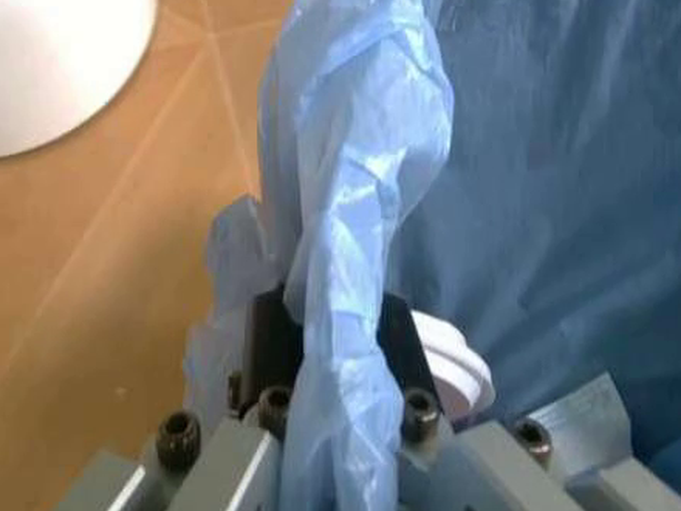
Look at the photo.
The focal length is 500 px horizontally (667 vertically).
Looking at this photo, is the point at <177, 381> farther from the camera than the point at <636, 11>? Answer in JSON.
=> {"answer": true}
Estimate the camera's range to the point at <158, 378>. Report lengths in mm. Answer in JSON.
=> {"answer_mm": 419}
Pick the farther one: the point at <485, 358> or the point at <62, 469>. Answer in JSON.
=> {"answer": "point at <62, 469>"}
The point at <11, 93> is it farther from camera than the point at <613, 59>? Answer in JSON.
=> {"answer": true}
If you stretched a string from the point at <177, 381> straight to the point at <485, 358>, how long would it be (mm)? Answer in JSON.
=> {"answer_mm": 278}
